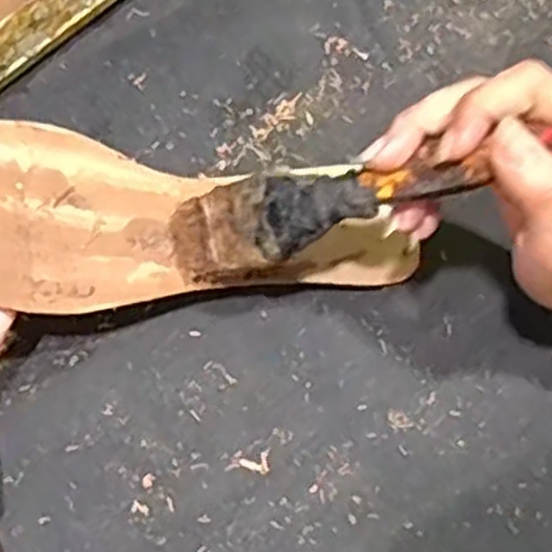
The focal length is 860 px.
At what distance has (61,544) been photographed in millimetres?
365

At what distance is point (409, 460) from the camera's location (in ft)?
1.275

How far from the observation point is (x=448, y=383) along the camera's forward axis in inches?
15.72

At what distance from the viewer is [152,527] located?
37.1 centimetres

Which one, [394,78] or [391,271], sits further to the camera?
[394,78]

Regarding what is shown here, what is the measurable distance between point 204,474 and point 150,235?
4.24 inches

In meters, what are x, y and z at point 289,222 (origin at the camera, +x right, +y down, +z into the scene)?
(0.005, -0.021, 0.347)

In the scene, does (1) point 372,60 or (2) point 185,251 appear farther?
(1) point 372,60

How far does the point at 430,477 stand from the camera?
387 mm

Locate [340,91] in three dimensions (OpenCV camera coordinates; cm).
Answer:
(3.4, -9.9, 46.3)

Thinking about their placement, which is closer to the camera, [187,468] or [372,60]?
[187,468]

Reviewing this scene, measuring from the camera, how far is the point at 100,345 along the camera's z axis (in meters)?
0.396

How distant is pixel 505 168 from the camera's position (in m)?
0.295

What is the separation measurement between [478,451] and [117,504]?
15.9 cm

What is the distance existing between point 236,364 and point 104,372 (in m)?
0.061

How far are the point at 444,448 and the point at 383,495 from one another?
0.034 metres

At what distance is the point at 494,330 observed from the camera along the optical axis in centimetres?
41.0

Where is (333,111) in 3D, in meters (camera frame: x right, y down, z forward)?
(0.030, -0.087, 0.458)

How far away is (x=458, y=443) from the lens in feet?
1.288

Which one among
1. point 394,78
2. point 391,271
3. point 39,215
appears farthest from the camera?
point 394,78

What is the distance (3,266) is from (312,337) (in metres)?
0.143

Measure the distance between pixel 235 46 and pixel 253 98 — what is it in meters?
0.031

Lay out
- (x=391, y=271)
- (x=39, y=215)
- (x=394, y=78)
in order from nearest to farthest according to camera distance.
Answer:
(x=39, y=215)
(x=391, y=271)
(x=394, y=78)
